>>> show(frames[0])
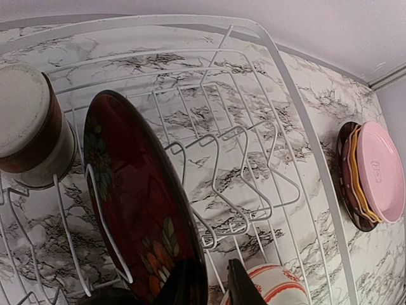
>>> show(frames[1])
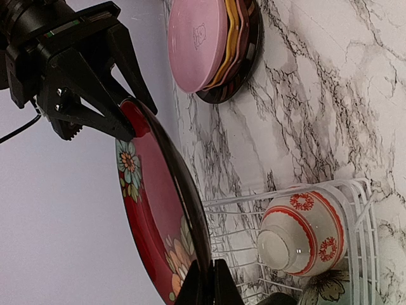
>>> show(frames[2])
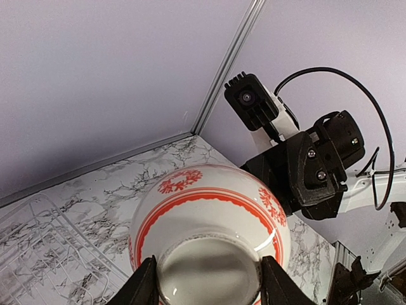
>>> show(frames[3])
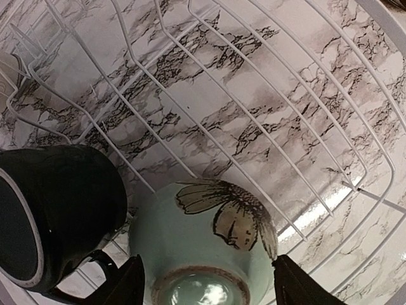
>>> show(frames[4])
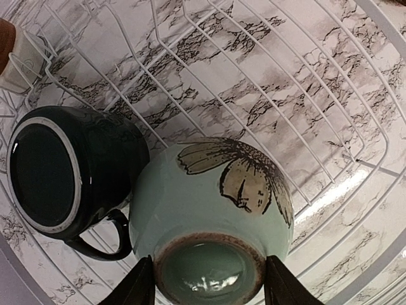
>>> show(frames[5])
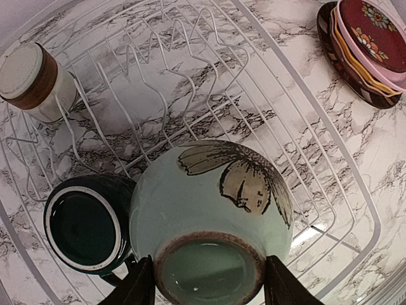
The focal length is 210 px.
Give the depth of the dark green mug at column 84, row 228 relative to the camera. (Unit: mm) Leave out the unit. 141
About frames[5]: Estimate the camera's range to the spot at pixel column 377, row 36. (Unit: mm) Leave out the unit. 247
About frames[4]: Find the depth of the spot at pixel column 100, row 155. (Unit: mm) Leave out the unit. 111
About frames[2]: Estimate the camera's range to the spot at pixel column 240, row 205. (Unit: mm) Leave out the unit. 105
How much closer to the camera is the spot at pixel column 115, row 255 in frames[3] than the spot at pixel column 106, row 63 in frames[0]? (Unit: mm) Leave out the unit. 42
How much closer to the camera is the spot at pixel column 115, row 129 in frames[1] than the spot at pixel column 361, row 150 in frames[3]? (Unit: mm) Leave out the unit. 27
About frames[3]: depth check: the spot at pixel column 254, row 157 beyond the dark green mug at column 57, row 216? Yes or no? yes
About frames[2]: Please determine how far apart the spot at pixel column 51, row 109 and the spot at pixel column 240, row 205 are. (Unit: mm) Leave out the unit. 420
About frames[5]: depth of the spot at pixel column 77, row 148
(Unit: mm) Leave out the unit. 253
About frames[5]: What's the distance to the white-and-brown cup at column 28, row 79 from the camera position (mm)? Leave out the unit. 148
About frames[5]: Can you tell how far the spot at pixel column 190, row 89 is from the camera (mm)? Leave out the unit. 272
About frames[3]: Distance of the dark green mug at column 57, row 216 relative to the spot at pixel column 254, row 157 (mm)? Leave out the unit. 148
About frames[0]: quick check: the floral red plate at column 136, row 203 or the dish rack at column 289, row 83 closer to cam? floral red plate
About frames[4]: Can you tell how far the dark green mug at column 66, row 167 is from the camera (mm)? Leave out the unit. 96
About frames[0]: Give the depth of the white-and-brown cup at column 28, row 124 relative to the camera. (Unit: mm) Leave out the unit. 92
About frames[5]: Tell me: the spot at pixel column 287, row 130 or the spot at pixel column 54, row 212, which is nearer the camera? spot at pixel column 54, row 212
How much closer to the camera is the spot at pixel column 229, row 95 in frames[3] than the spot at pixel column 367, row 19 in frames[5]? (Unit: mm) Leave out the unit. 79
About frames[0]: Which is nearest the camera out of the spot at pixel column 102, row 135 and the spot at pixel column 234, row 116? spot at pixel column 102, row 135
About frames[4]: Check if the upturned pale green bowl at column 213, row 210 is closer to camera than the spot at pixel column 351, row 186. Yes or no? yes
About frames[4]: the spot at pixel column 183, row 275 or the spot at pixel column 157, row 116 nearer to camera spot at pixel column 183, row 275
